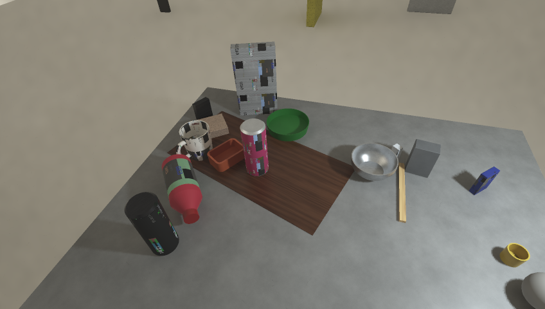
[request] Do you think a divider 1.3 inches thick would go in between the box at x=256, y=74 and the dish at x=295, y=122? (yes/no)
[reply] No.
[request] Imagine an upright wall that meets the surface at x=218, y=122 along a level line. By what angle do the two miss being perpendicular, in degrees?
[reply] 0°.
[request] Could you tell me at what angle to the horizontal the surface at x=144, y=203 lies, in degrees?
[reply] 0°.
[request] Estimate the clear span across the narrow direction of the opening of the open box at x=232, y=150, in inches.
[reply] 1.9 inches.
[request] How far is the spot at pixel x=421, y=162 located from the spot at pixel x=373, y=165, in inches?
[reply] 3.9 inches.
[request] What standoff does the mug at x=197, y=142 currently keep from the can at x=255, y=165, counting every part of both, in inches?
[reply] 3.9 inches.
